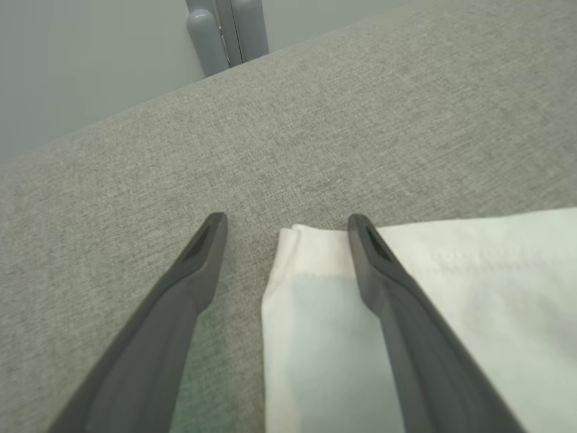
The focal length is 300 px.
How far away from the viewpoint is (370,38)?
156 millimetres

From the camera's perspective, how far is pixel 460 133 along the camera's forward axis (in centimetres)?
11.9

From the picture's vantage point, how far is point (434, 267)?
0.10 meters

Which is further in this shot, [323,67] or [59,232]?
[323,67]

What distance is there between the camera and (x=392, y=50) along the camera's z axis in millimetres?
149

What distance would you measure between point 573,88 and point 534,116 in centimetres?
3.0

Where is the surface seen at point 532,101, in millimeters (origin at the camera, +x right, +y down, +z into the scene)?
(106, -50, 125)

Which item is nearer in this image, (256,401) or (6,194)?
(256,401)

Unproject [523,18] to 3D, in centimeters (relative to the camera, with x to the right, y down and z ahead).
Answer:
(13.0, -11.0, 15.6)

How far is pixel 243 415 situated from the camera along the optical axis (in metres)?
0.08

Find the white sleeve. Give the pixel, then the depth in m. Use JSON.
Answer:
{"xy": [495, 301], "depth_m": 0.094}

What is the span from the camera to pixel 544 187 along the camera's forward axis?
10.7 centimetres

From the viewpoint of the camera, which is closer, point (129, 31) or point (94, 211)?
point (94, 211)

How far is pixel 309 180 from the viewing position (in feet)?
0.38

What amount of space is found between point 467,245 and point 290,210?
0.06m

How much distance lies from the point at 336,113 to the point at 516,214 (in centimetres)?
7.9

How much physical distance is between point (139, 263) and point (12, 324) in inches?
1.93

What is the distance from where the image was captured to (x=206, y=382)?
0.09 m
